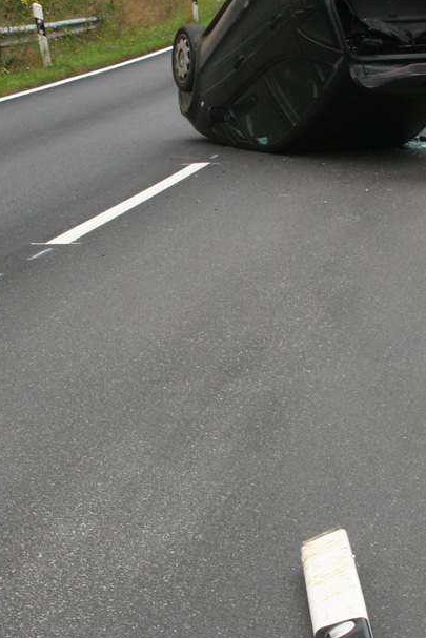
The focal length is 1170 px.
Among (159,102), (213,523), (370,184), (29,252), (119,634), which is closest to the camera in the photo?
(119,634)

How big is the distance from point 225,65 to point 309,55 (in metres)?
1.45

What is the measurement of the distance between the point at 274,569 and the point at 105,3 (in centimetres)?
2597

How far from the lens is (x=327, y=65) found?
901 cm

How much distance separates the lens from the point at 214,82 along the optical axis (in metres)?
10.7

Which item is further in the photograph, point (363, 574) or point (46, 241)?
point (46, 241)

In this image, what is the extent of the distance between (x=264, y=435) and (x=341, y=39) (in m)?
5.20

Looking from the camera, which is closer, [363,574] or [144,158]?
[363,574]

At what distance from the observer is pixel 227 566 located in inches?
135

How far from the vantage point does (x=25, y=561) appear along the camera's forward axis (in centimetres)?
349

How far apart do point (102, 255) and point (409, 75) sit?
2.96 m

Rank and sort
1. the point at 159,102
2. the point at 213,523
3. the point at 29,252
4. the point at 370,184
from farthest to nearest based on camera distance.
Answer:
the point at 159,102, the point at 370,184, the point at 29,252, the point at 213,523

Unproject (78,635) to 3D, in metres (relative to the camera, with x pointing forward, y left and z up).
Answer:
(3.09, 0.35, -0.83)

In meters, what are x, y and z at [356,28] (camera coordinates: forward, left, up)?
(9.50, -1.17, 2.37)

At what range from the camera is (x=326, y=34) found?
8.90 metres

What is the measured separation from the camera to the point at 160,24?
2988 cm

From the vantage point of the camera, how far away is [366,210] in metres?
8.23

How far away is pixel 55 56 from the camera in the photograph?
2209cm

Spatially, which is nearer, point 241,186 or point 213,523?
point 213,523

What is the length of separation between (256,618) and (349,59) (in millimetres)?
6445

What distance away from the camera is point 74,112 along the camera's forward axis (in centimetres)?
1454

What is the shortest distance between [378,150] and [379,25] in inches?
59.8

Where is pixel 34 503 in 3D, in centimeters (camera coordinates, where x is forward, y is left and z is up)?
(387, 59, -61)
